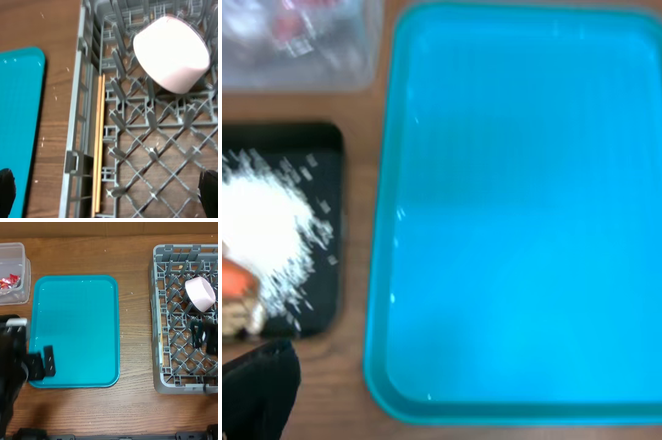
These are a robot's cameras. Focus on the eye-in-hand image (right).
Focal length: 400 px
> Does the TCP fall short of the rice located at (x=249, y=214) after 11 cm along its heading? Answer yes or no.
yes
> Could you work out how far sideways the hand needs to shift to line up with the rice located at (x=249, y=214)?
Roughly 0.214 m to the left.
